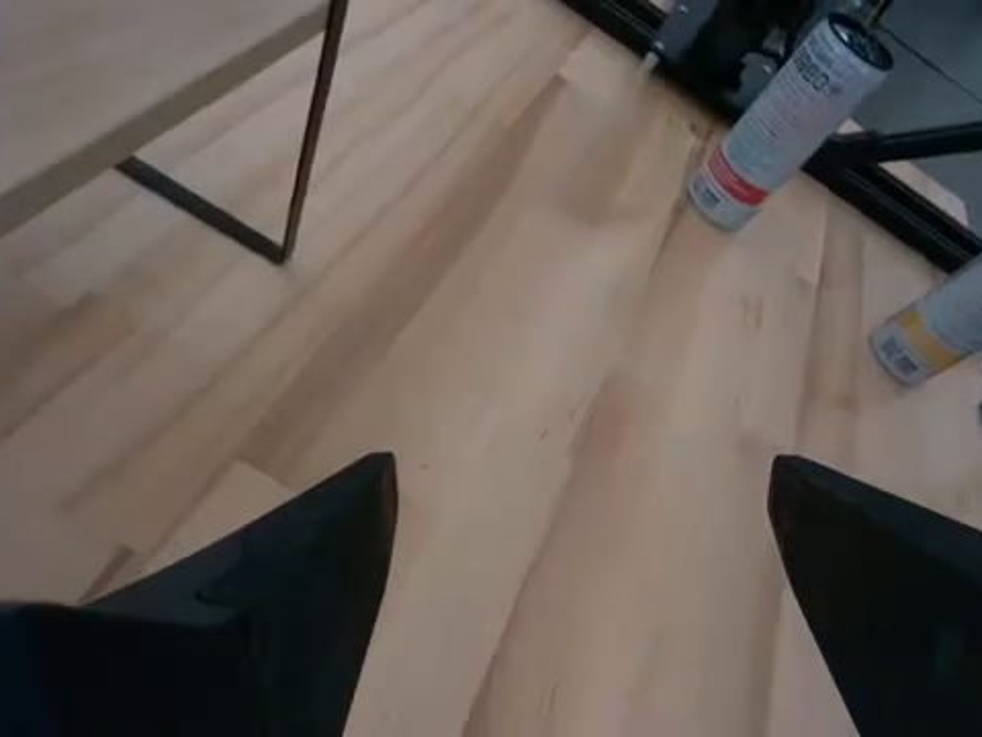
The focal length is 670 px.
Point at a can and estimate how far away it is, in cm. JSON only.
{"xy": [841, 62], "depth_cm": 41.7}
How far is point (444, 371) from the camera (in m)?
0.347
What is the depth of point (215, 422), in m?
0.282
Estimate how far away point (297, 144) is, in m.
0.384
